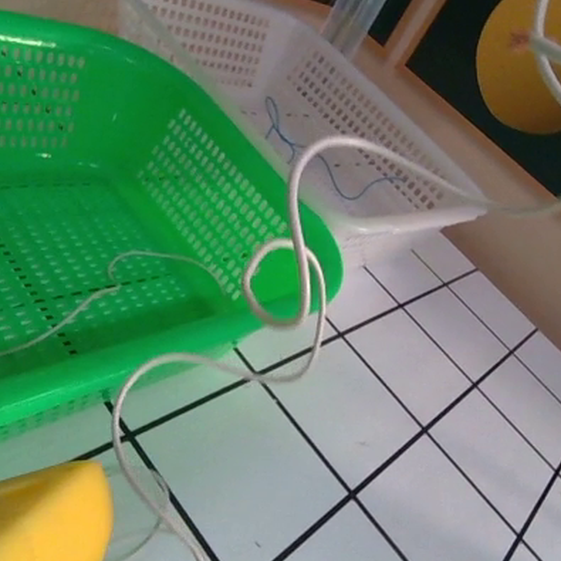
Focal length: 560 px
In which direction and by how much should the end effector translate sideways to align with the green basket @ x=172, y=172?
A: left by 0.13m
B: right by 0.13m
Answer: A
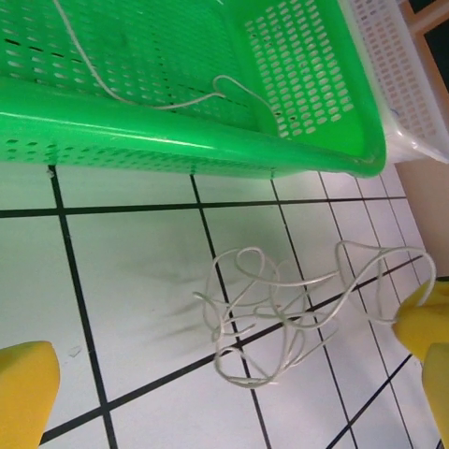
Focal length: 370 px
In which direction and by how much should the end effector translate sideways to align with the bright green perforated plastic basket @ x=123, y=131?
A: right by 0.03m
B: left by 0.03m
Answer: B
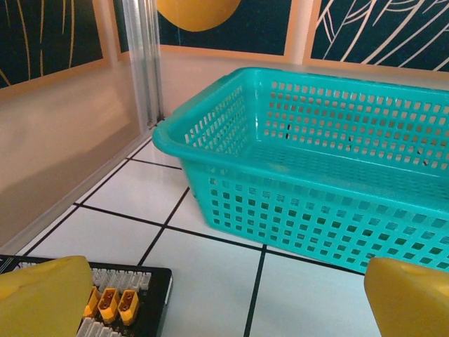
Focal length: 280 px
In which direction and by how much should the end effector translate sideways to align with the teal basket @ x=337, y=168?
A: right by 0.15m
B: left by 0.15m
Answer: A
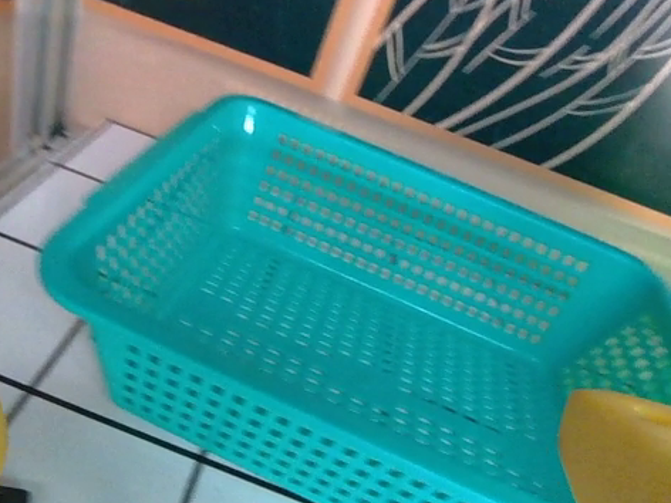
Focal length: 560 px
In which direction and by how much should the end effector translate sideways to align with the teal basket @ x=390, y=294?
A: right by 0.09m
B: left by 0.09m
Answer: A
